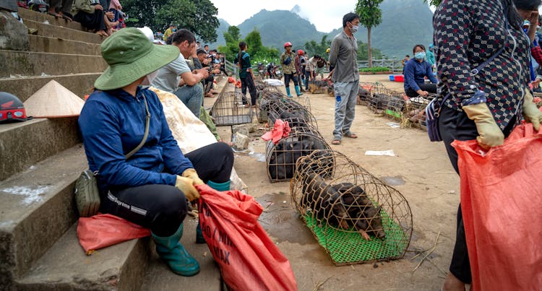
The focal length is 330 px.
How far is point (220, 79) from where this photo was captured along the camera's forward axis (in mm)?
19156

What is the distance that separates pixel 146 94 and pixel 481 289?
217cm

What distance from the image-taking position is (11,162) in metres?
1.92

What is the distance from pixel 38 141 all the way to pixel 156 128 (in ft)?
2.75

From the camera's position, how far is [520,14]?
6.26ft

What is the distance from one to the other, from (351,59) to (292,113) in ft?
4.38

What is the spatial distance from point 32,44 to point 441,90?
428cm

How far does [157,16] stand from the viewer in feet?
97.9

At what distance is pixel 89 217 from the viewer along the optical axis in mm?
1785

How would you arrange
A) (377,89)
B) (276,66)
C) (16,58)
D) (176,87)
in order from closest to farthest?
(16,58)
(176,87)
(377,89)
(276,66)

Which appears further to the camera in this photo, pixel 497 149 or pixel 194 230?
pixel 194 230

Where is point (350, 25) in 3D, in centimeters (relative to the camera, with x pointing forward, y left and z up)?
(539, -130, 195)

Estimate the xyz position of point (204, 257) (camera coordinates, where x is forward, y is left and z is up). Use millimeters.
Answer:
(2096, 417, -707)

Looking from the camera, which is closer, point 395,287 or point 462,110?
point 462,110

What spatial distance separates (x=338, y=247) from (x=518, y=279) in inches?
51.6

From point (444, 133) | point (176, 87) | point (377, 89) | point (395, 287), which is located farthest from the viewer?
point (377, 89)

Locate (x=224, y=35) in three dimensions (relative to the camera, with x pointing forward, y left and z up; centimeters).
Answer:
(5300, 744, 1753)

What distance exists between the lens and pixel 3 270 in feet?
4.50

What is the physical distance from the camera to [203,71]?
4340mm

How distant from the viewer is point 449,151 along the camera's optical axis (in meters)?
1.87

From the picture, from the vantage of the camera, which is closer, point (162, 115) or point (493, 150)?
point (493, 150)

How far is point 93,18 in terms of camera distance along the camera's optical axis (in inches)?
280

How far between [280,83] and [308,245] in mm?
14464
